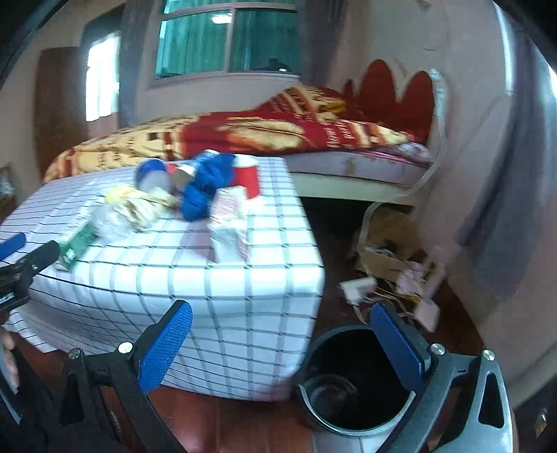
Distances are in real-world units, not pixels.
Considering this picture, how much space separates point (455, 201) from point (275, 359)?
91.6cm

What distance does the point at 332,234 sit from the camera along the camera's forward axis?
1078mm

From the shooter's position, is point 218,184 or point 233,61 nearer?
point 218,184

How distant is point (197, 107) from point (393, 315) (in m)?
2.29

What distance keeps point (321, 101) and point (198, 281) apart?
1.50 metres

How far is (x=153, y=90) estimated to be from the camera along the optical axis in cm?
150.0

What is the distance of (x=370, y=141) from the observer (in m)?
0.71

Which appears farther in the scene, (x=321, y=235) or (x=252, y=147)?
(x=321, y=235)

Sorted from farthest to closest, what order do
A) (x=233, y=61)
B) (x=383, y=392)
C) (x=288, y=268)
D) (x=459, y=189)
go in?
1. (x=233, y=61)
2. (x=459, y=189)
3. (x=383, y=392)
4. (x=288, y=268)

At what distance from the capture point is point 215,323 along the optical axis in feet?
0.87

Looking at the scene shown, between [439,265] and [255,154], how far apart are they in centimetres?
81.6

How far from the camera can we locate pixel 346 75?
1.57 m

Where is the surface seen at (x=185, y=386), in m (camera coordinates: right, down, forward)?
(-0.229, 0.351, 0.389)

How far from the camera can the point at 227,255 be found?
0.769ft

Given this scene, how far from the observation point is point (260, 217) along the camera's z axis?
1.080 feet

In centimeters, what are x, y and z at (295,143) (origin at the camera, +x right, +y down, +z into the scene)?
(4.8, -32.9, 67.5)

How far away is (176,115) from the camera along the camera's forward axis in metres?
1.67
